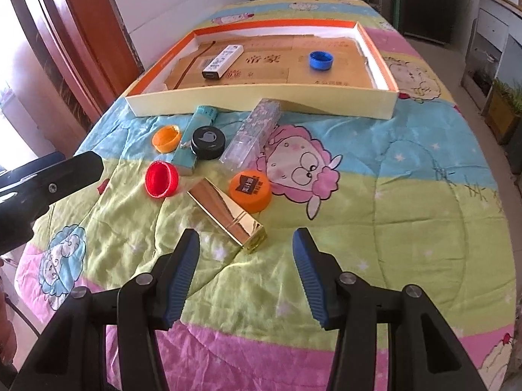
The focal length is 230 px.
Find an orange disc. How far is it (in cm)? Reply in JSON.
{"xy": [249, 186], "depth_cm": 16.1}
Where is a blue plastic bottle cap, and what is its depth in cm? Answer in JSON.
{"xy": [320, 60], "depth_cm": 26.5}
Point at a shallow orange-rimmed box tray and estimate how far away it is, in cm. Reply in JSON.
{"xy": [272, 69], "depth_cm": 27.2}
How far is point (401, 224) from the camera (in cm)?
13.3
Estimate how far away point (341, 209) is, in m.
0.15
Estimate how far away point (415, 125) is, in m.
0.18
